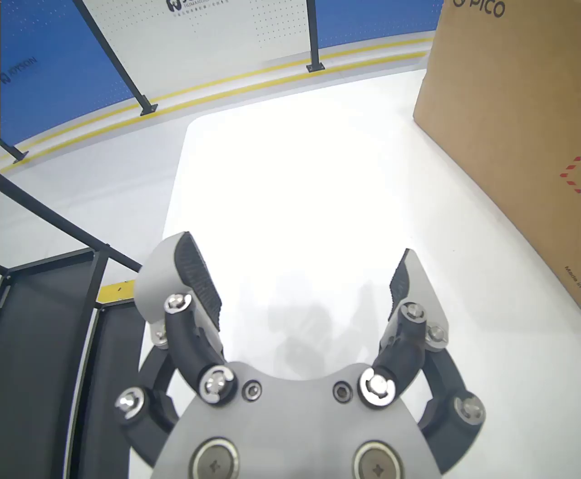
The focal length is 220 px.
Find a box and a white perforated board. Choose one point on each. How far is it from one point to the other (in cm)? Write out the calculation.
Box: at (499, 100), depth ≈ 19.5 cm
White perforated board: at (170, 45), depth ≈ 152.9 cm
Offset in the image plane ≈ 175.7 cm
Depth offset = 152.9 - 19.5 = 133.4 cm
Total distance = √(offset in the image plane² + depth offset²) = √(175.7² + 133.4²) = 220.6 cm
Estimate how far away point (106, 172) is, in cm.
148.5
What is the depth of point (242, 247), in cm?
23.6
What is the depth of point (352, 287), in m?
0.198
